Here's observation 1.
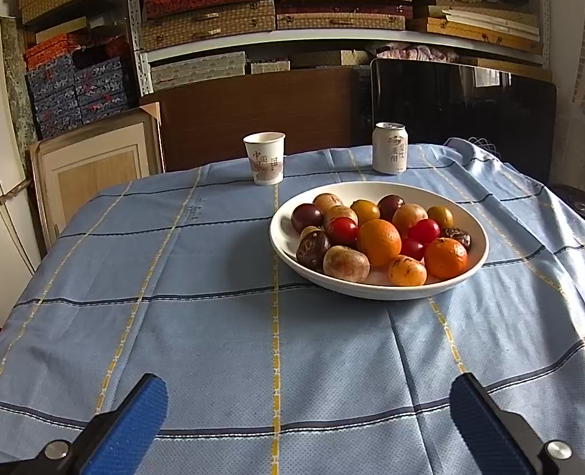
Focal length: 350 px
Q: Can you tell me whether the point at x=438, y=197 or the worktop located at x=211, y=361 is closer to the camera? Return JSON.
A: {"estimate": "worktop located at x=211, y=361"}
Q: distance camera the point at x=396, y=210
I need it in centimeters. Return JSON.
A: {"estimate_cm": 40.3}
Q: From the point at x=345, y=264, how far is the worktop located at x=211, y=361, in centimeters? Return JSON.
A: {"estimate_cm": 15.0}
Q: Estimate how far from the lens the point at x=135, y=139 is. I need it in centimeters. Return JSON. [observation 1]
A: {"estimate_cm": 128.0}
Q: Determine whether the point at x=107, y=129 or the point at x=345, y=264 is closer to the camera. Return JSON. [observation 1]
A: {"estimate": "point at x=345, y=264"}
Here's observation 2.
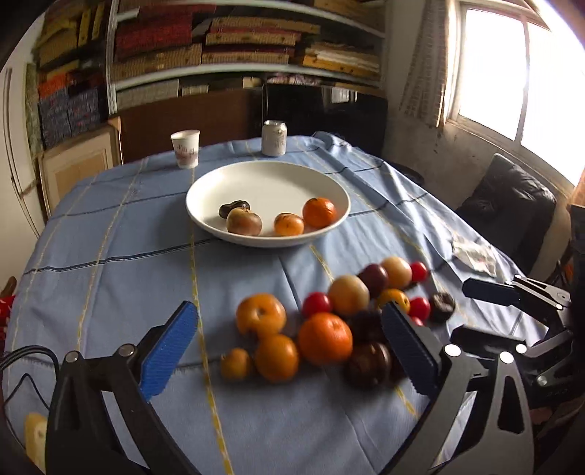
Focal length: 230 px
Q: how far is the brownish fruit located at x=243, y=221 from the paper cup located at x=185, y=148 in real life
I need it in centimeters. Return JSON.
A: {"estimate_cm": 33.2}
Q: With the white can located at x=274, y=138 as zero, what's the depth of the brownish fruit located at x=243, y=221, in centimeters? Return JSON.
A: {"estimate_cm": -26.8}
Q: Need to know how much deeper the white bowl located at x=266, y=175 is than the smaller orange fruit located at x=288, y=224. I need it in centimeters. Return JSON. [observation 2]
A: {"estimate_cm": 16.1}
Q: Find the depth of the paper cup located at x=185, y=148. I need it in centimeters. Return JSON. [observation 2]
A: {"estimate_cm": 45.6}
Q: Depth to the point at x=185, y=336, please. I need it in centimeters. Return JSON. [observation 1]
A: {"estimate_cm": 31.2}
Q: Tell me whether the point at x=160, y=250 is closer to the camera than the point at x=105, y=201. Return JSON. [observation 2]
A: {"estimate": true}
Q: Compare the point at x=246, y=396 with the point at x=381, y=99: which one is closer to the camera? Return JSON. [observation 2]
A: {"estimate": "point at x=246, y=396"}
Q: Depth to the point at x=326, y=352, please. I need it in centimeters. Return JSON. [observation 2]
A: {"estimate_cm": 16.0}
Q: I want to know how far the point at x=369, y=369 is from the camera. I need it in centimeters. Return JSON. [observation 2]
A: {"estimate_cm": 15.3}
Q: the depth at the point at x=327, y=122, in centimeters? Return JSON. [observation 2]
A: {"estimate_cm": 131.6}
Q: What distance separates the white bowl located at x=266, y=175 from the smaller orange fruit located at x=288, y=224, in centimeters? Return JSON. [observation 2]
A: {"estimate_cm": 20.0}
